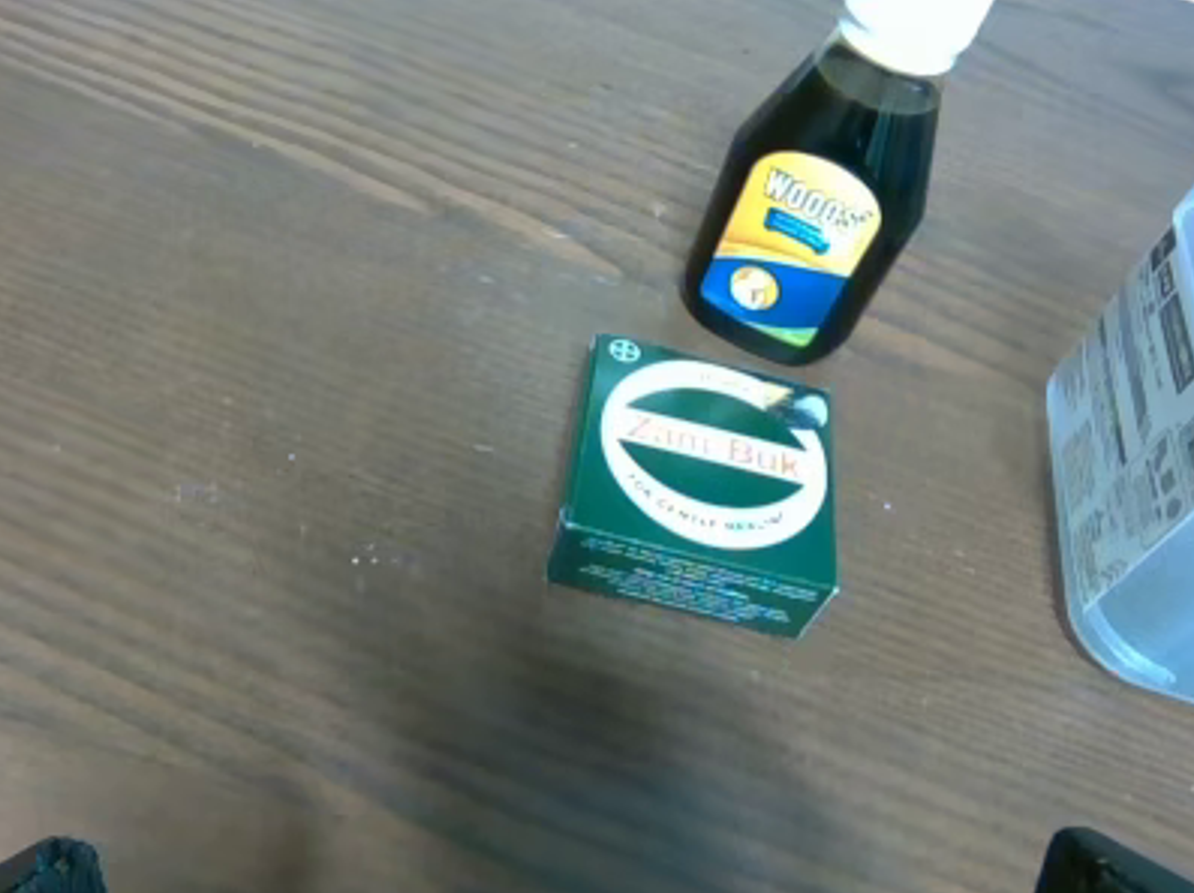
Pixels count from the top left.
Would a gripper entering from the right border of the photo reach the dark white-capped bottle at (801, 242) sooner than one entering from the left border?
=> yes
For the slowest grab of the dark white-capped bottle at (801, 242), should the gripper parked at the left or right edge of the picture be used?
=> left
